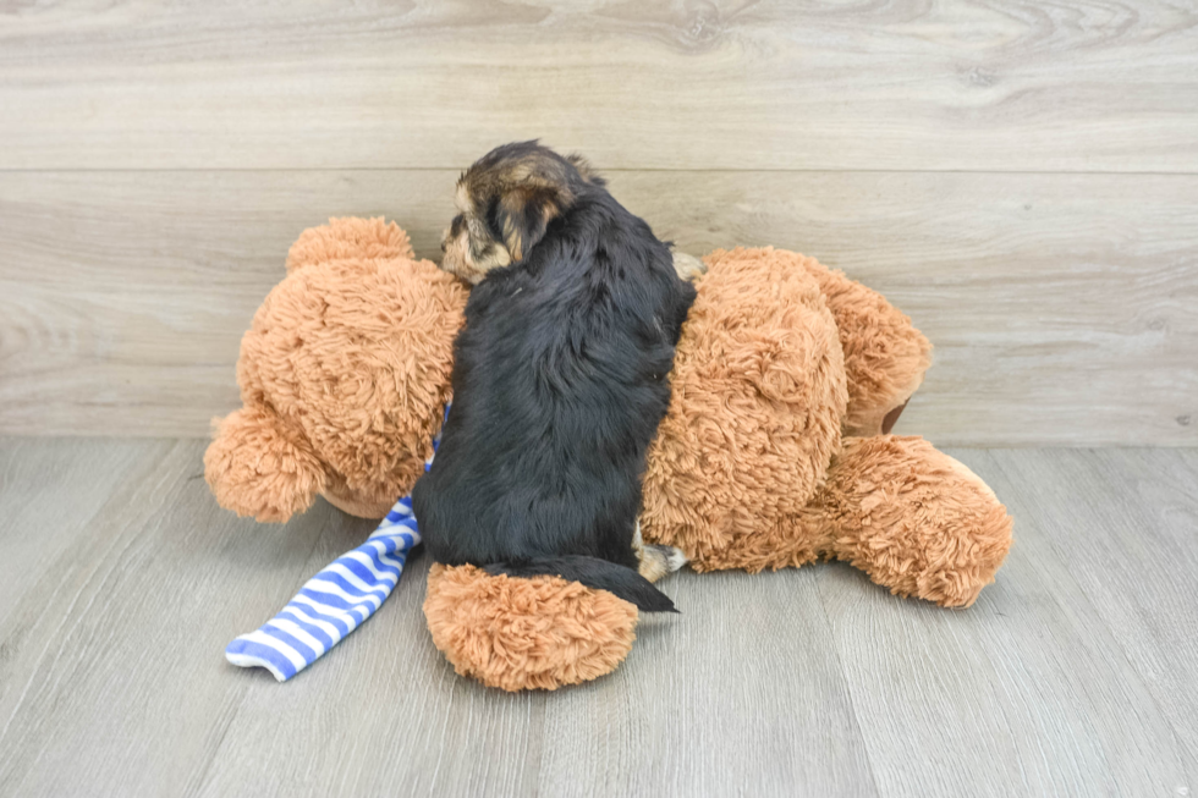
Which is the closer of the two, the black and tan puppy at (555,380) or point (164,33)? the black and tan puppy at (555,380)
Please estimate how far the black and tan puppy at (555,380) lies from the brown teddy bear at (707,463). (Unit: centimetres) 11.3 centimetres
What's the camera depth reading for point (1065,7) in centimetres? 76.2 centimetres
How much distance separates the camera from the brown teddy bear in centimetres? 70.2 centimetres
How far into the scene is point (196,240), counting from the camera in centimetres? 84.3 centimetres
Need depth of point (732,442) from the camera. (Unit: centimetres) 69.8 centimetres
